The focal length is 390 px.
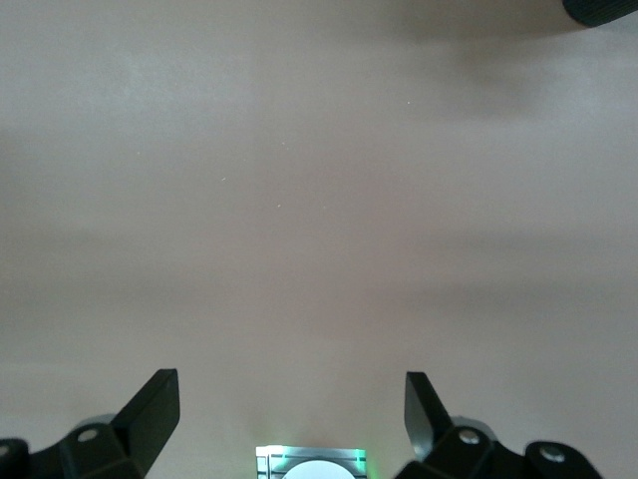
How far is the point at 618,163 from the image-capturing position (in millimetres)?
537

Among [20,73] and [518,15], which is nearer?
[518,15]

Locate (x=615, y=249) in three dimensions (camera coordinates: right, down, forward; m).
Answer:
(0.437, 0.013, 0.567)

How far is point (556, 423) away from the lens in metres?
0.644

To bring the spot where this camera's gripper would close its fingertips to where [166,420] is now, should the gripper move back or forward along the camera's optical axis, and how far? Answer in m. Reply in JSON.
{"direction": "back", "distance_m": 0.025}

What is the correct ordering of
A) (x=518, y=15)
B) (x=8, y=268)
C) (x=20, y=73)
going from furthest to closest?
(x=8, y=268) → (x=20, y=73) → (x=518, y=15)

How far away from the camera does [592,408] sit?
0.634m

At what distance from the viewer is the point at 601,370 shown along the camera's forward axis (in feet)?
2.022

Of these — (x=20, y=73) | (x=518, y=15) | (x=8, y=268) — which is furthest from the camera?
(x=8, y=268)

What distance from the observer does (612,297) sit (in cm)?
58.5

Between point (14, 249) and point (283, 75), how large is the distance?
507mm

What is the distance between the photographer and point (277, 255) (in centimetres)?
59.3

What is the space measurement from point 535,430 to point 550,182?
42.0 centimetres

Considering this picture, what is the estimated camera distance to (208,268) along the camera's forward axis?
604mm

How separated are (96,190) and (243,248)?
0.786 feet

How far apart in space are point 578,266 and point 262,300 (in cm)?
48.5

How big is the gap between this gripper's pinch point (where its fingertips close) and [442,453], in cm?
7.7

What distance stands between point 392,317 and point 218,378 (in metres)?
0.310

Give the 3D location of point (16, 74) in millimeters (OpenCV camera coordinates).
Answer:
(-433, -236, 543)

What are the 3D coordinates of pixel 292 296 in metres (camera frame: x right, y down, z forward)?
(-0.046, 0.088, 0.609)

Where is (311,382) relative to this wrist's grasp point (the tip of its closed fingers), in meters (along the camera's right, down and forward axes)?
(-0.006, 0.178, 0.482)

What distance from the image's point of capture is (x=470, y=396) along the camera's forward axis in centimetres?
63.9

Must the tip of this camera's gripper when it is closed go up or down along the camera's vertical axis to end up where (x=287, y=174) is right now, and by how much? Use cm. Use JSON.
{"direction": "up", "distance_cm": 15.7}

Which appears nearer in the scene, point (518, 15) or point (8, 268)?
point (518, 15)

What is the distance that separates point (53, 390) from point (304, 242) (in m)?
0.525

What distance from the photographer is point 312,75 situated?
52.6 cm
